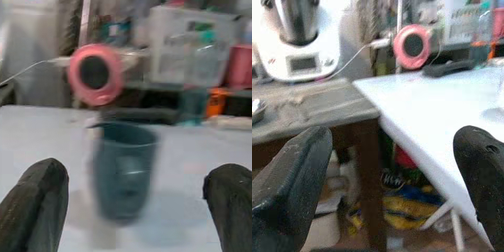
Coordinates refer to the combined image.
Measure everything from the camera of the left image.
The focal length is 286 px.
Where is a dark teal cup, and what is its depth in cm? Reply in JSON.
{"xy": [123, 168], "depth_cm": 26.2}
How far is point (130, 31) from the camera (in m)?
0.898
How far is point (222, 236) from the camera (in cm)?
9.1
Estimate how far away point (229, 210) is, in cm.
8.4
